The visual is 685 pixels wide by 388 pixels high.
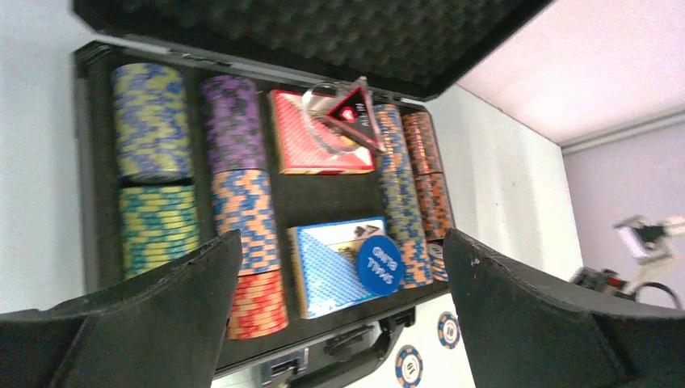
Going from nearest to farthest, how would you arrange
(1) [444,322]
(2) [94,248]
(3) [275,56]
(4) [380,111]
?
(2) [94,248] < (3) [275,56] < (4) [380,111] < (1) [444,322]

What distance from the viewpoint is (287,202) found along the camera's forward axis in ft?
0.85

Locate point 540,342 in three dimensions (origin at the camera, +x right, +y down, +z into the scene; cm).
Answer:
(4.3, 3.2, 7.5)

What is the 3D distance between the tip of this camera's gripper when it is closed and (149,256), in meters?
0.11

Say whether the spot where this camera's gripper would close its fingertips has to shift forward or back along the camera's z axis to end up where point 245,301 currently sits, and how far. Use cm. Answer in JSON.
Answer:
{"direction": "forward", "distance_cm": 6.2}

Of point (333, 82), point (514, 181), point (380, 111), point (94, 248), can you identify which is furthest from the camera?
point (514, 181)

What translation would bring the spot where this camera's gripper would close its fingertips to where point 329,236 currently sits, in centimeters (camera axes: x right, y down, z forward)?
(-1.0, 1.3, 11.5)

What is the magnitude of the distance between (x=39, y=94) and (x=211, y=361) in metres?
0.22

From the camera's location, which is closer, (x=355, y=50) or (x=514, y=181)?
(x=355, y=50)

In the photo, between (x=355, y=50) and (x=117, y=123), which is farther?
(x=355, y=50)

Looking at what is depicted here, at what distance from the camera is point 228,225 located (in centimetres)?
21.8

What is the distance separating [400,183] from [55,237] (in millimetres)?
258

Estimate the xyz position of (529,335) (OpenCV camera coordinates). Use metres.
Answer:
(0.043, 0.033, 0.080)

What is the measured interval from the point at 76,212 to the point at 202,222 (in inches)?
3.29

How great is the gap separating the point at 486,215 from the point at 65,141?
513mm

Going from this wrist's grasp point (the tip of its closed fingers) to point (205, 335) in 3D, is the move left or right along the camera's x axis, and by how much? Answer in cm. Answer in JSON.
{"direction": "left", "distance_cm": 4.2}

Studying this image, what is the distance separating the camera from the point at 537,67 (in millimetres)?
530

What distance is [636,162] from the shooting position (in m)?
0.73

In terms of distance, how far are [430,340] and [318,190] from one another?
0.787 ft

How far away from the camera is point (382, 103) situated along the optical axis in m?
0.34

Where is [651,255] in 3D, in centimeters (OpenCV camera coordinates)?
(26.2, 5.2, 29.4)

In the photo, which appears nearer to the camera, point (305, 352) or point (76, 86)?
point (76, 86)

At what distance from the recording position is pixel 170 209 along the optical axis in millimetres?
194

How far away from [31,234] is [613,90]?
79.6cm

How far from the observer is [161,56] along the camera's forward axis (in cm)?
22.3

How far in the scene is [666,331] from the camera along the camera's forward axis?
0.05m

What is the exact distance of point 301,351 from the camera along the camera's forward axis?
244 millimetres
